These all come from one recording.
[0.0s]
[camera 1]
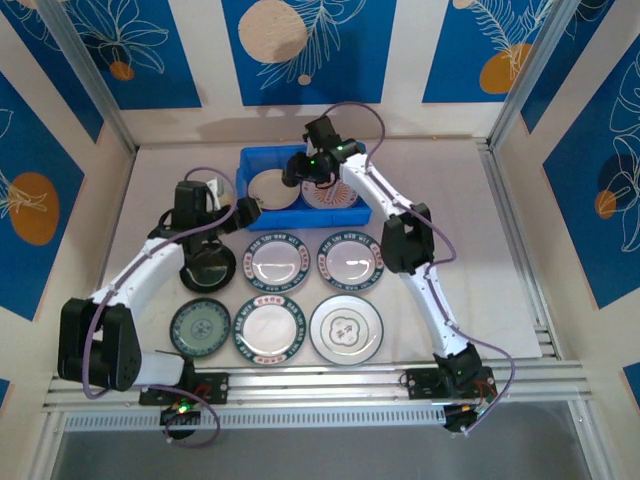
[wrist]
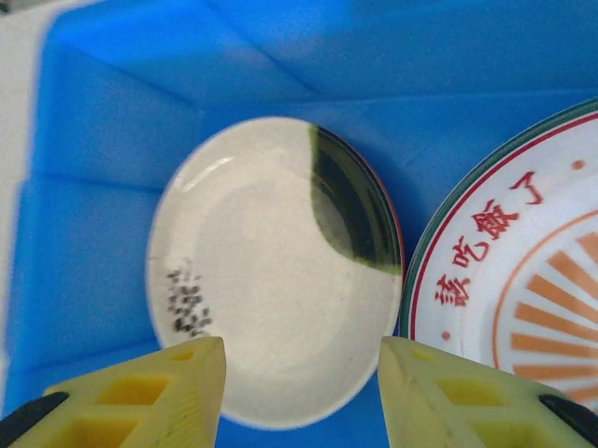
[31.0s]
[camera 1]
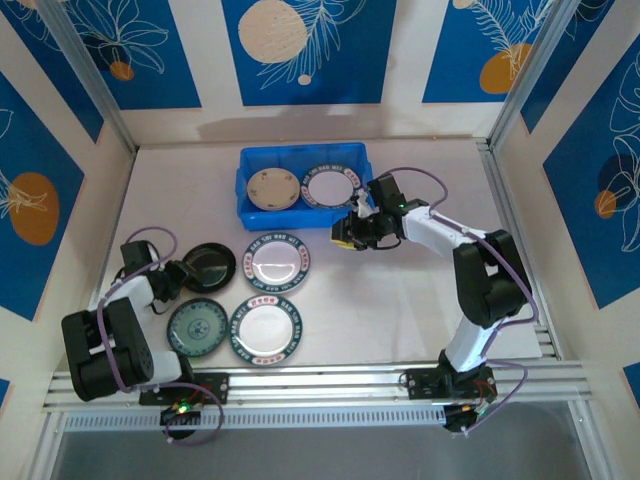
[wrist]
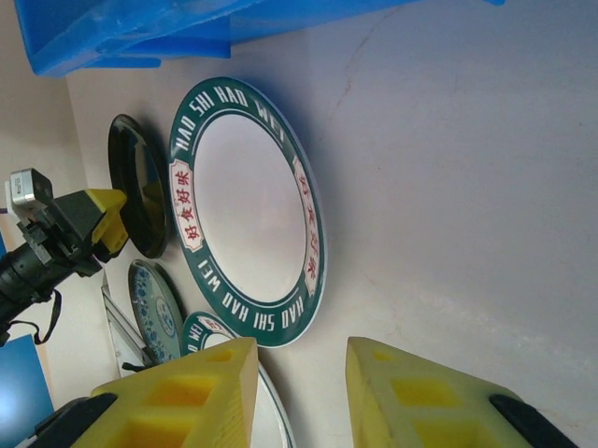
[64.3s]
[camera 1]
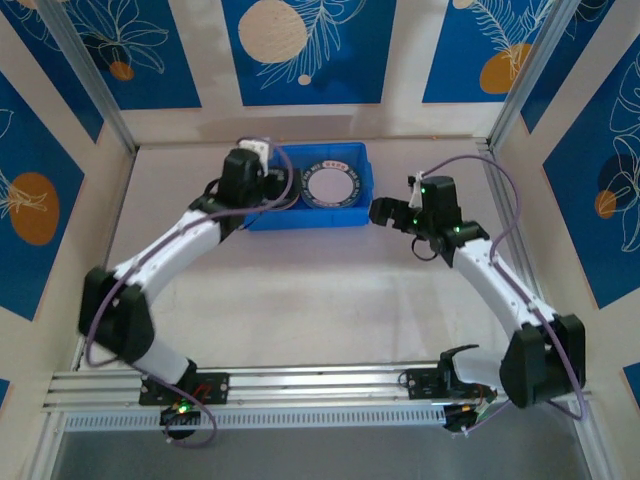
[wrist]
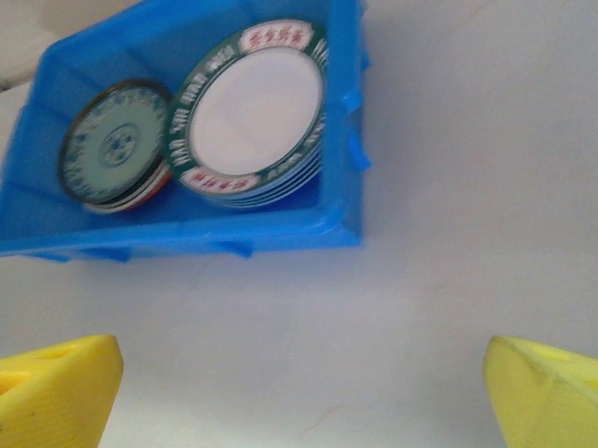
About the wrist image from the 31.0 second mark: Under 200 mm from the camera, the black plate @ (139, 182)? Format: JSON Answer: {"result": false}
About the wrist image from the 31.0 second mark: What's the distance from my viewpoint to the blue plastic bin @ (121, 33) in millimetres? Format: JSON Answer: {"result_mm": 115}
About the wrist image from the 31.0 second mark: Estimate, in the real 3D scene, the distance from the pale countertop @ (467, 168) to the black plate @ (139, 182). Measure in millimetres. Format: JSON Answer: {"result_mm": 346}
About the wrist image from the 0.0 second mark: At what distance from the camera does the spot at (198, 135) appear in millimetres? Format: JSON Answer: {"result_mm": 235}
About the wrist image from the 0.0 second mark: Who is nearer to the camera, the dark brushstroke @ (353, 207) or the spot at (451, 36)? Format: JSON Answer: {"result": "spot at (451, 36)"}
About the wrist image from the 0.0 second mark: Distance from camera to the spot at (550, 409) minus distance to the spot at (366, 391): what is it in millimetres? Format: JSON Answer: {"result_mm": -120}
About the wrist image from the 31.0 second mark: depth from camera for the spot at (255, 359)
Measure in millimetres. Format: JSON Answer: {"result_mm": 91}
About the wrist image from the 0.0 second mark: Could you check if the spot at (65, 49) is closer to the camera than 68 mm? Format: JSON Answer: {"result": false}
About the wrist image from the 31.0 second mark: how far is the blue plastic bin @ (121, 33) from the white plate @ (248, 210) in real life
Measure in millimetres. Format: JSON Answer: {"result_mm": 146}
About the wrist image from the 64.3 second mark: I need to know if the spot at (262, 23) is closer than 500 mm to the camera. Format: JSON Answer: {"result": true}
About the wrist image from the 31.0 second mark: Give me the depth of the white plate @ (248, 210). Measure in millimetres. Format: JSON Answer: {"result_mm": 250}
